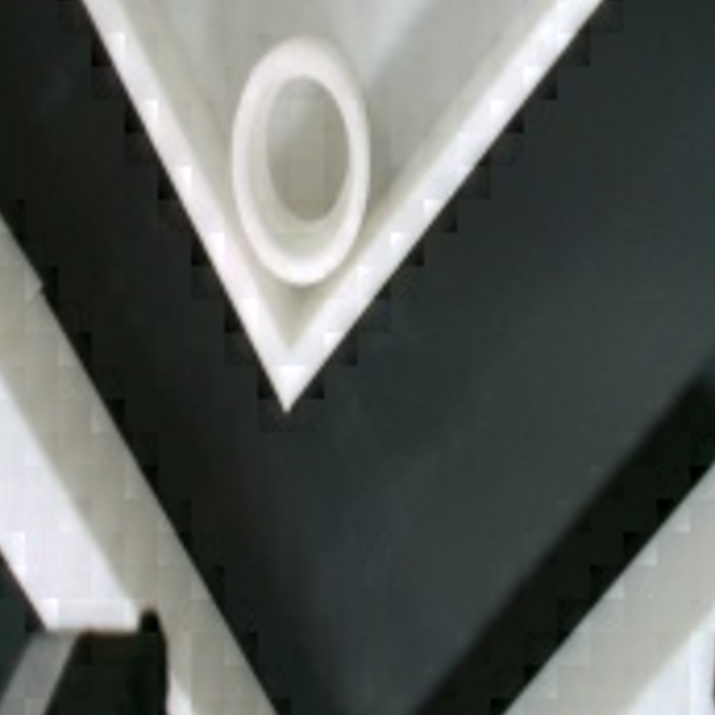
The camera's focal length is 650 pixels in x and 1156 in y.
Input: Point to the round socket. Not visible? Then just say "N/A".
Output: (301, 164)
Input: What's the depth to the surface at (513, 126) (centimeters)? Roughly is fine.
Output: approx. 18 centimetres
